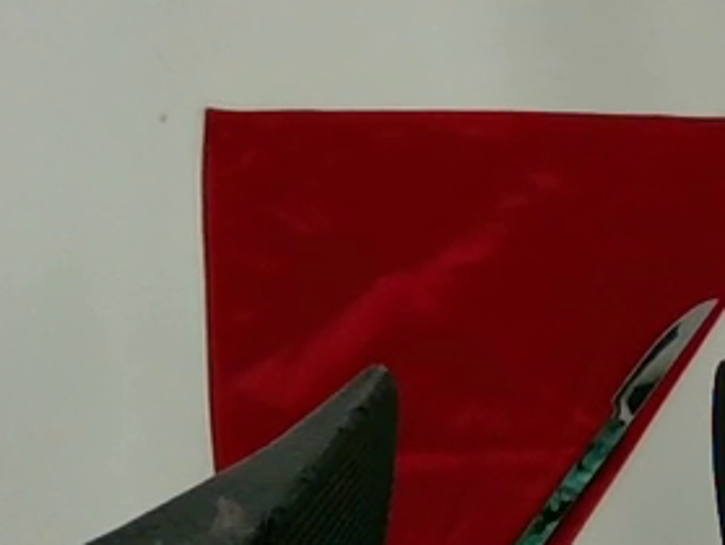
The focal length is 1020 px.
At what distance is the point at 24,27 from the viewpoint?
640mm

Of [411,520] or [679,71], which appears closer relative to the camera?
[411,520]

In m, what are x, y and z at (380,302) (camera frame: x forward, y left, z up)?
(0.614, -0.012, -0.017)

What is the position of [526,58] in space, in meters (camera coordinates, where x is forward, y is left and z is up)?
(0.705, -0.115, 0.151)

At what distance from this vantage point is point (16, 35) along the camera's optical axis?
0.637 m

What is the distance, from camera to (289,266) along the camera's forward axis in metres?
0.613

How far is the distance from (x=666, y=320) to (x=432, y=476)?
0.621ft

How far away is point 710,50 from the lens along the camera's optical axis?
2.444 feet

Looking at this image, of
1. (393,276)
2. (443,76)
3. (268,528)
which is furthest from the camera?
(443,76)

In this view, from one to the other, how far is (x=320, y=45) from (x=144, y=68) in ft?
0.363

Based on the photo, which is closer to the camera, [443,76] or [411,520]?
[411,520]

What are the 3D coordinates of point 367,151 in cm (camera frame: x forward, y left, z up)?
(65.1, -0.5, 7.6)

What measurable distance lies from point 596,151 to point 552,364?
0.529ft

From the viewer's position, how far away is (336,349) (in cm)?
59.9

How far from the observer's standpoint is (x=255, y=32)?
67.0 cm

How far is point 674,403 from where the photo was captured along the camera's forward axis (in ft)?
2.054

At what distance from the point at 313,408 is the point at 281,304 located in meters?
0.063

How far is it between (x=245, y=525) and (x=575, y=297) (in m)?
0.569

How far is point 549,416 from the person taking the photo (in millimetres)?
606

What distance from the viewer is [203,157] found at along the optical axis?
2.067ft

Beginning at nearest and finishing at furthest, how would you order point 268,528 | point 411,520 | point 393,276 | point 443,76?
point 268,528 < point 411,520 < point 393,276 < point 443,76

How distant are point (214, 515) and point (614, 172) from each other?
0.624 m
